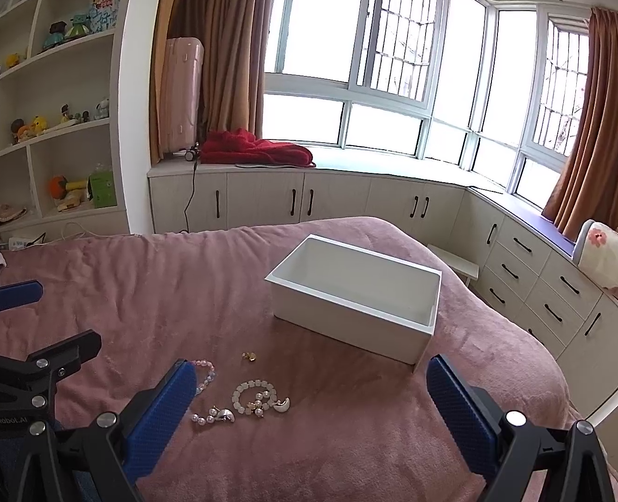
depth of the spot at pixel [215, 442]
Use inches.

11.9 inches

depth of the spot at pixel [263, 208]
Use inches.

51.5 inches

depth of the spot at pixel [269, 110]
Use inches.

65.7 inches

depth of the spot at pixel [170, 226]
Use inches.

47.4 inches

